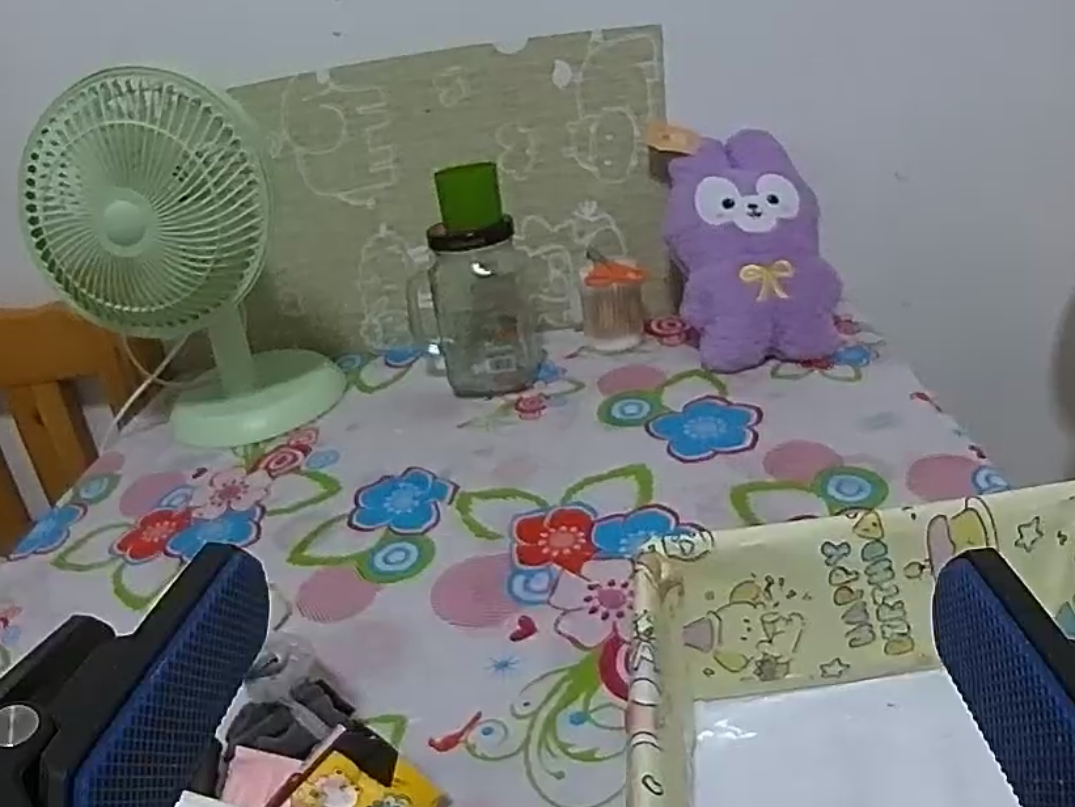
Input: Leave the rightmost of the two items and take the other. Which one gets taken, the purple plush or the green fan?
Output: the green fan
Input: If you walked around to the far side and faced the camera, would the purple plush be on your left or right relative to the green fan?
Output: left
